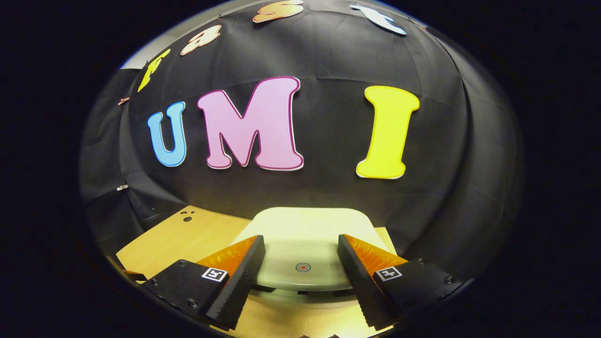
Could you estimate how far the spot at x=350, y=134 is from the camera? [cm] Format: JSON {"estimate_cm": 37.4}
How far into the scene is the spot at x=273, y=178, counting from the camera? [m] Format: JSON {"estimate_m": 0.484}
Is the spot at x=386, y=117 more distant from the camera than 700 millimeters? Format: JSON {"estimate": false}
